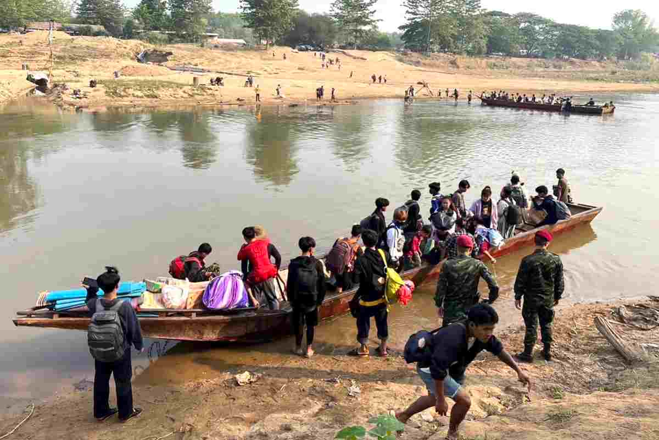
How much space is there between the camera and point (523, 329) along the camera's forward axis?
8078 mm

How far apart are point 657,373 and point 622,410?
1.58m

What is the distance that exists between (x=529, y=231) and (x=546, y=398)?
6.10m

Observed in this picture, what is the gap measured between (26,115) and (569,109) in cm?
4110

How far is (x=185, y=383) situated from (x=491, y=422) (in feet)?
13.1

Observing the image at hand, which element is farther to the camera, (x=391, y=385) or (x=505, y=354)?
(x=391, y=385)

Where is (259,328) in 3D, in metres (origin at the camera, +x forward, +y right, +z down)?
(7.50, -1.04, 1.61)

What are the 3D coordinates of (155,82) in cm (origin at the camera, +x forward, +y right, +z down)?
(4162, -1435, -1131)

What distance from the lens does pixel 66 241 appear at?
1211 cm

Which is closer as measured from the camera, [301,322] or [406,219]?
[301,322]

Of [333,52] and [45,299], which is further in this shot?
[333,52]

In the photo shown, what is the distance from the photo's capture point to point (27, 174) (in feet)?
60.5

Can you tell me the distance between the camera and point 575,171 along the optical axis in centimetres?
2108

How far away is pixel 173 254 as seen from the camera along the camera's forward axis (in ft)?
37.7

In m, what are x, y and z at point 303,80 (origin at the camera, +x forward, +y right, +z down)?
(52.12, -2.64, -14.40)

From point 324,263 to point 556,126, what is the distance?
32065 mm

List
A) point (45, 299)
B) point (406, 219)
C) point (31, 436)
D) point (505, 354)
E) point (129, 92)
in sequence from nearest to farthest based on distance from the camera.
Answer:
point (505, 354), point (31, 436), point (45, 299), point (406, 219), point (129, 92)

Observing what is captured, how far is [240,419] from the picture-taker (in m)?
5.68

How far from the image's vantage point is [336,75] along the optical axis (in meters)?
58.4

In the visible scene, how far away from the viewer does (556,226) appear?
12039 millimetres

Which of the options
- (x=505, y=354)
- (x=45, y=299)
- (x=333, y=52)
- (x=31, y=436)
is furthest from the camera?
(x=333, y=52)

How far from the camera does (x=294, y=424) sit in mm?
5367

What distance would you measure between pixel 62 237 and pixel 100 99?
94.4 feet
